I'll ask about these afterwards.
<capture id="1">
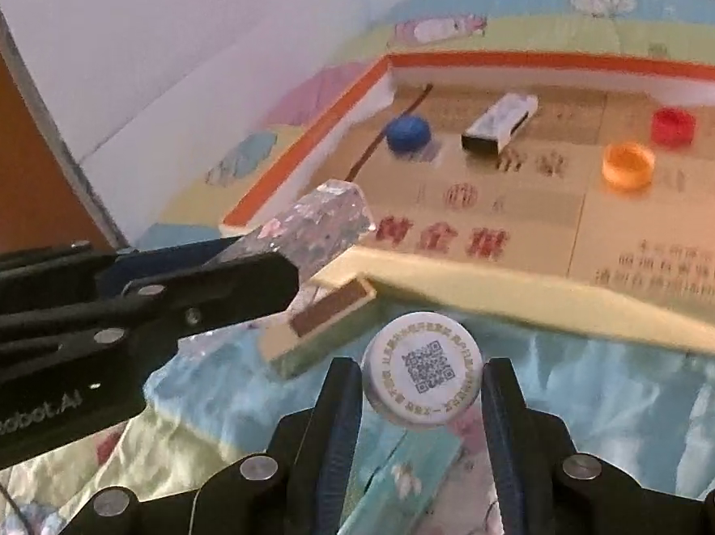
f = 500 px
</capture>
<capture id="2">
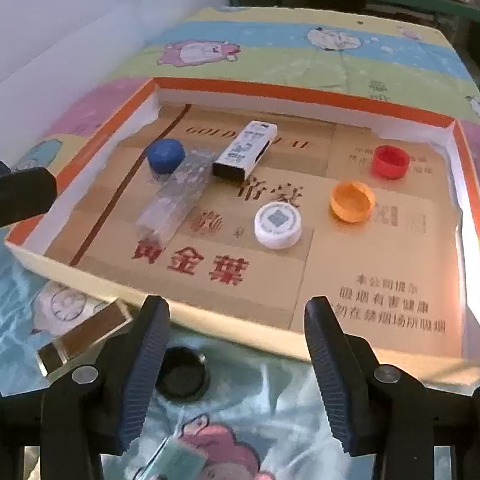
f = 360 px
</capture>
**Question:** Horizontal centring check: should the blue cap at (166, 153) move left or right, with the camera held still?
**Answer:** Right

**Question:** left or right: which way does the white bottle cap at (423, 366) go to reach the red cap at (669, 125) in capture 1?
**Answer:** Right

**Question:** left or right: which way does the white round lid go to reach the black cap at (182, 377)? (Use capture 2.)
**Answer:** Left

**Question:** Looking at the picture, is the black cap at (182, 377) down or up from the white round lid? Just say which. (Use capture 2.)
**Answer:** Down

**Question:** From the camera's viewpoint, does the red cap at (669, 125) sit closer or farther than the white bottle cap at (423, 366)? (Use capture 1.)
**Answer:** Farther

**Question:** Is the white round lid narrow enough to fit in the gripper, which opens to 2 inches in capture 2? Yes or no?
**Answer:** Yes

